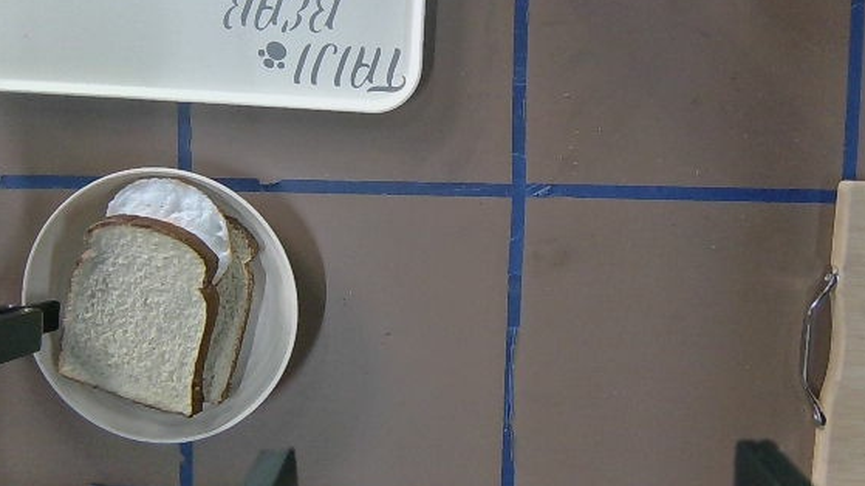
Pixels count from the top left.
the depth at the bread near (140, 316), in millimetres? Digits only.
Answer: 495
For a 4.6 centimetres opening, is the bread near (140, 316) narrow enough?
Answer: No
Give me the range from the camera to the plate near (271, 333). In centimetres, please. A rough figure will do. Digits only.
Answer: 52
